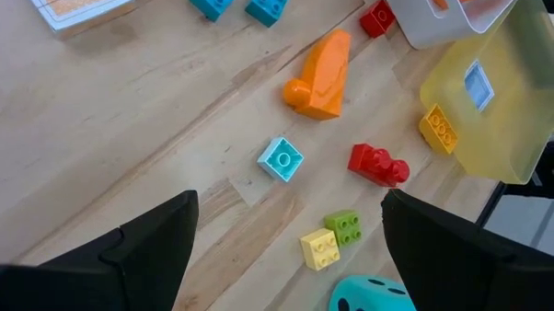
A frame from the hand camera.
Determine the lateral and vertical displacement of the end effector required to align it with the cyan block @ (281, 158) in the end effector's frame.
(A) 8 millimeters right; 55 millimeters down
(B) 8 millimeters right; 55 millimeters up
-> (A) 8 millimeters right; 55 millimeters down
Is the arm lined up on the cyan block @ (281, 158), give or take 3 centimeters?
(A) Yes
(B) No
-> (B) No
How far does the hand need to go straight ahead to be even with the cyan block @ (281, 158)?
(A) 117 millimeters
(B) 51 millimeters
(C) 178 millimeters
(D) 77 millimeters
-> (C) 178 millimeters
